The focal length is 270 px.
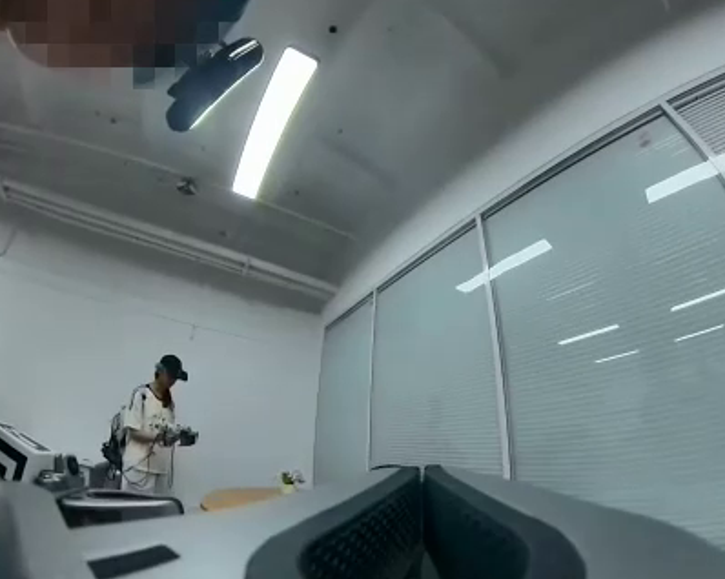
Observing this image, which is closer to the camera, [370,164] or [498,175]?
[498,175]

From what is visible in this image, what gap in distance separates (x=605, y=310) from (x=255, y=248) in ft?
10.83

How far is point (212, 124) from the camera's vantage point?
2545 millimetres

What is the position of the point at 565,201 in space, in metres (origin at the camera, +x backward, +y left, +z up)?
(-1.014, -0.877, 0.431)

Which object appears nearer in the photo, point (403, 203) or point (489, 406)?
point (489, 406)

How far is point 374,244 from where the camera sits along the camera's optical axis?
2648 mm

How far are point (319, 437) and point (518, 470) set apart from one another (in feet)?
6.96

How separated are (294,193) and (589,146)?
9.399ft

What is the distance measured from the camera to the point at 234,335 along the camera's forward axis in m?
2.85

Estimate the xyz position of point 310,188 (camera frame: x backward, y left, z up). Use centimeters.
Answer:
(-308.1, 58.9, 111.9)

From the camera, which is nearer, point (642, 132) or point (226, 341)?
point (642, 132)

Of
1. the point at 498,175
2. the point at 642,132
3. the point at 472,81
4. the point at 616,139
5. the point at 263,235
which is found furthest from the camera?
the point at 263,235

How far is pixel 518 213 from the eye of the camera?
4.083ft

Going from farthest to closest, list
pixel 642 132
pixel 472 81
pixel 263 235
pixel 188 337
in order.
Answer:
pixel 263 235 > pixel 188 337 > pixel 472 81 > pixel 642 132

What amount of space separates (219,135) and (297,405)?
2864 mm

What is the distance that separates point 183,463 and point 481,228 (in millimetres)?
3080

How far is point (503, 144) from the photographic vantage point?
1.50 metres

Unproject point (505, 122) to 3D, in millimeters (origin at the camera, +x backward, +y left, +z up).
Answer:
(-1549, -873, 1131)

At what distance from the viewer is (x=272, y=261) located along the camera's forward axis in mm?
3263

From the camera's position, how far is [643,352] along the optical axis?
0.57m

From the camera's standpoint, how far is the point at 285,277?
9.621ft

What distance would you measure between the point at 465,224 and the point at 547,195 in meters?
0.52

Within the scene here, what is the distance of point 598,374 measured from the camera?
2.237 ft
